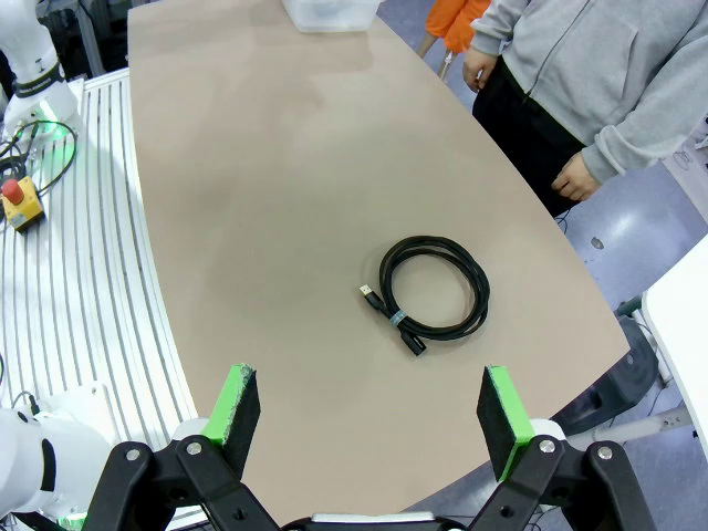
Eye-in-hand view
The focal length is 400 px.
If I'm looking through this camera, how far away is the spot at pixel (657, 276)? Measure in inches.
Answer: It's roughly 72.2 inches from the lens.
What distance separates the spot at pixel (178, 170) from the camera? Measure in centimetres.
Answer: About 54.1 centimetres from the camera.
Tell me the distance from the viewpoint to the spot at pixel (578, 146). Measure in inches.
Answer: It's roughly 29.9 inches from the lens.
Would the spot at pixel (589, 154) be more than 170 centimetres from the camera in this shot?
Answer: no
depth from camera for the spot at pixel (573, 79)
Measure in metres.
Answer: Close to 0.657 metres.
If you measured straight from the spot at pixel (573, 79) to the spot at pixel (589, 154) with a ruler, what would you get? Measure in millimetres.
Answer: It's about 161 millimetres.
